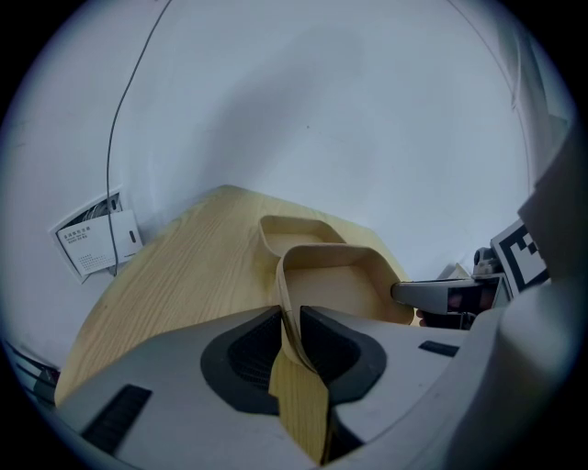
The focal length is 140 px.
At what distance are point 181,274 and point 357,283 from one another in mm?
243

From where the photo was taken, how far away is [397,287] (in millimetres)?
157

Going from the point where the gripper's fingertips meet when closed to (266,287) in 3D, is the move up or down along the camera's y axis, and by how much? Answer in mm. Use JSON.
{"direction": "down", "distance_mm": 21}

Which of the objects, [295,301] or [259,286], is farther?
[259,286]

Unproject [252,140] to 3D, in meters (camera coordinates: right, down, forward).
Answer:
(-0.127, -0.285, 0.361)

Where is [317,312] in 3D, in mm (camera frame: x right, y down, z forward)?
(17, 57, 94)

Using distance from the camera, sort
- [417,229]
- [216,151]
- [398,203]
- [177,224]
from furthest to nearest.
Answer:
[417,229]
[398,203]
[216,151]
[177,224]

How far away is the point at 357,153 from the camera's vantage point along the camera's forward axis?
1.256 ft

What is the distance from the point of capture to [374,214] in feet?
1.642

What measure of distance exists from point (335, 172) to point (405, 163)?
27.2 cm

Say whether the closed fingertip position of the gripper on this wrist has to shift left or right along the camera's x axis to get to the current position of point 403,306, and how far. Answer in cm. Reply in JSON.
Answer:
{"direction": "right", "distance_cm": 14.3}

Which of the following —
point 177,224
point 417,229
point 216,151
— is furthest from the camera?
point 417,229

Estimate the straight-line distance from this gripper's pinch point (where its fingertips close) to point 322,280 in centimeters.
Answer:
6.3

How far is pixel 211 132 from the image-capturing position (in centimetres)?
33.4

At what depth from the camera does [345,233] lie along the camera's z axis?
41.7cm

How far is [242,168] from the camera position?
1.331 ft

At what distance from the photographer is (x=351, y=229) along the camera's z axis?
46.4 centimetres

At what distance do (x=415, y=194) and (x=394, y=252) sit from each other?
30.9 cm

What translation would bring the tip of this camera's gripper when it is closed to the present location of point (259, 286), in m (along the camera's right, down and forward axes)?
(-0.057, 0.019, 0.074)

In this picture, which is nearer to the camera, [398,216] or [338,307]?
[338,307]

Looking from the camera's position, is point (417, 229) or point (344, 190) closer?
point (344, 190)

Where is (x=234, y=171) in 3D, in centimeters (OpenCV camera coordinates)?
(-19.5, -21.0, 40.9)

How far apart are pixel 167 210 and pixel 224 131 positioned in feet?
1.347

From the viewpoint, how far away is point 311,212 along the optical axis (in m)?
0.461

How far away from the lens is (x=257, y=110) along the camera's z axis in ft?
1.025

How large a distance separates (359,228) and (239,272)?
1.492 feet

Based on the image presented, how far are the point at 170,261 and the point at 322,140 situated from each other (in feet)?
1.521
